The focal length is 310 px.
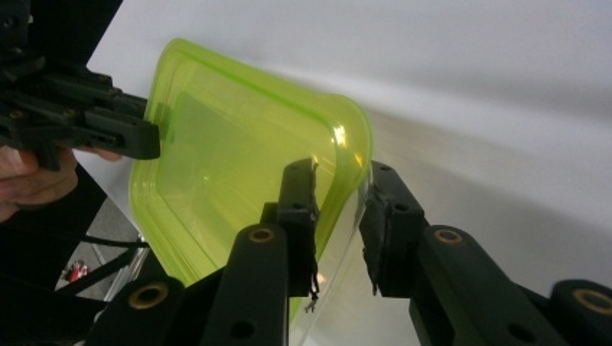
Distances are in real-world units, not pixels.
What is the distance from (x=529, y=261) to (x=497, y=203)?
2.4 cm

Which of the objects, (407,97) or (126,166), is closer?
(407,97)

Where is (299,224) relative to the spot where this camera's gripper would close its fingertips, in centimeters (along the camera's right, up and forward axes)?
(-1.0, -0.6, -3.8)

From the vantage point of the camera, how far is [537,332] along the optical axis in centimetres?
4.6

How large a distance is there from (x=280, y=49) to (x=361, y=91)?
3.38 inches

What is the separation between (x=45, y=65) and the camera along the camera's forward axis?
0.21m

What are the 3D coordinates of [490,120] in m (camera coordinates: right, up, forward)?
(0.083, 0.023, 0.140)

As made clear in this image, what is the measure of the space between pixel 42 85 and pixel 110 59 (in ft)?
0.87

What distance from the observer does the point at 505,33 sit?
14.7cm

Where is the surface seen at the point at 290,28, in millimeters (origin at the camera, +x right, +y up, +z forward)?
(-11, 109, 236)

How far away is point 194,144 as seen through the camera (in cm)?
18.1

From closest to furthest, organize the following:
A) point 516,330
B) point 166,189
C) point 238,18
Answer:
point 516,330 < point 166,189 < point 238,18

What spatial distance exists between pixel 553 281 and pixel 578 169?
4.3 centimetres

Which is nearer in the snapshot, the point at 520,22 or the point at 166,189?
the point at 520,22

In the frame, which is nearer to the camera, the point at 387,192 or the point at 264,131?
the point at 387,192

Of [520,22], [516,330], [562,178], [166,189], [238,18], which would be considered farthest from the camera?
[238,18]

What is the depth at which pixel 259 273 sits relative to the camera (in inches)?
2.26

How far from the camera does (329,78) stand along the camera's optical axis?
7.83 inches

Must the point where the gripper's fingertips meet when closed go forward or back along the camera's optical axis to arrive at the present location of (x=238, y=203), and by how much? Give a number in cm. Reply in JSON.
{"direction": "forward", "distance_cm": 5.3}

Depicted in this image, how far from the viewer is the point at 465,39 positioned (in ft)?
0.52

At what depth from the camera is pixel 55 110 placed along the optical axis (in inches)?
6.59

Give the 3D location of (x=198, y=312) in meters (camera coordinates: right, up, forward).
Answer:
(-0.021, -0.027, 0.061)

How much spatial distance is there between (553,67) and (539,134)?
3.1 centimetres

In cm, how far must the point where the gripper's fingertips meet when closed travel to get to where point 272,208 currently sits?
3.3

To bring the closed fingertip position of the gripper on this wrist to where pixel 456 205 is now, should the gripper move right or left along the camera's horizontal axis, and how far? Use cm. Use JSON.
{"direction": "right", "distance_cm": 5.7}

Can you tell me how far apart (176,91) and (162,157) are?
4.1 centimetres

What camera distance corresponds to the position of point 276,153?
0.503 feet
